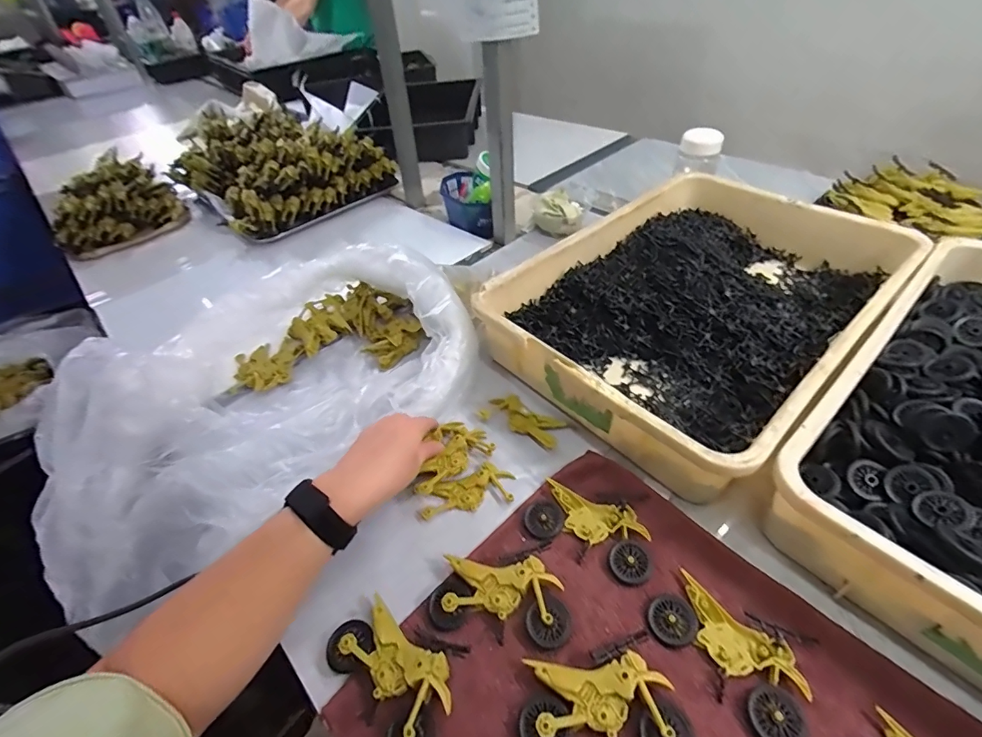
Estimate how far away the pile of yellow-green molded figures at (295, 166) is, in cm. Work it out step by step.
Endpoints: (199, 122), (396, 182)
Real size: about 46.0 cm
Apparent size = sqrt((396 - 199)^2 + (182 - 122)^2) = 206 px
Focal length: about 440 px
Distance from the camera = focal length * real size / apparent size = 440 * 46.0 / 206 = 98.3 cm
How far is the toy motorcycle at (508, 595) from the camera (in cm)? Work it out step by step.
Endpoints: (439, 603), (553, 615)
Real size: about 9.9 cm
Apparent size = sqrt((553 - 439)^2 + (615 - 603)^2) = 115 px
Distance from the camera = focal length * real size / apparent size = 440 * 9.9 / 115 = 37.9 cm
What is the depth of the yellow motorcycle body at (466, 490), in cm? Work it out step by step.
Endpoints: (419, 516), (511, 493)
Real size: about 10.0 cm
Apparent size = sqrt((511 - 419)^2 + (516 - 493)^2) = 95 px
Distance from the camera = focal length * real size / apparent size = 440 * 10.0 / 95 = 46.3 cm
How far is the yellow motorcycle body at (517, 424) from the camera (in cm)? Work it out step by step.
Endpoints: (480, 409), (556, 444)
Real size: about 9.9 cm
Apparent size = sqrt((556 - 480)^2 + (444 - 409)^2) = 84 px
Distance from the camera = focal length * real size / apparent size = 440 * 9.9 / 84 = 51.9 cm
